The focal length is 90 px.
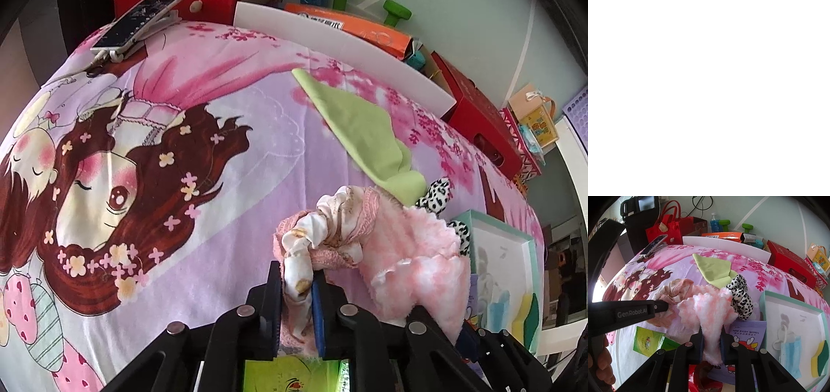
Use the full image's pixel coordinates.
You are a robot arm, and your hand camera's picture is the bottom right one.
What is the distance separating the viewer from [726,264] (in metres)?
0.259

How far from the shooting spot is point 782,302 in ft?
0.578

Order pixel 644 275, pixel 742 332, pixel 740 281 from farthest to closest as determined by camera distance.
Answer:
1. pixel 644 275
2. pixel 740 281
3. pixel 742 332

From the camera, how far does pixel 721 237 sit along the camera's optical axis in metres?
0.333

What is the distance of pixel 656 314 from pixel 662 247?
41.3 centimetres

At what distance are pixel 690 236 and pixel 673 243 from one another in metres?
0.124

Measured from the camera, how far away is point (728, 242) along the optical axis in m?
0.317

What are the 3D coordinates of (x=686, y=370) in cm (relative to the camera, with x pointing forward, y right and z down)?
(5.0, -1.7, 4.7)

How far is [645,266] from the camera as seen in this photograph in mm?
262

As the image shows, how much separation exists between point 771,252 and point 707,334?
530 millimetres

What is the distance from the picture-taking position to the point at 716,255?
292mm

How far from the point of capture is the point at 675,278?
22.3 centimetres

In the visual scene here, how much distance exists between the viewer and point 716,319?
10.1 cm

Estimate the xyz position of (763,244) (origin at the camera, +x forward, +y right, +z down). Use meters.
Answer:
(0.417, 0.324, -0.357)

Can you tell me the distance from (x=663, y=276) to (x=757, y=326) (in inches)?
9.85

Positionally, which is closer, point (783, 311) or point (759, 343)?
point (759, 343)

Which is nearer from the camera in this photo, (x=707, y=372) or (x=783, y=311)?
(x=707, y=372)
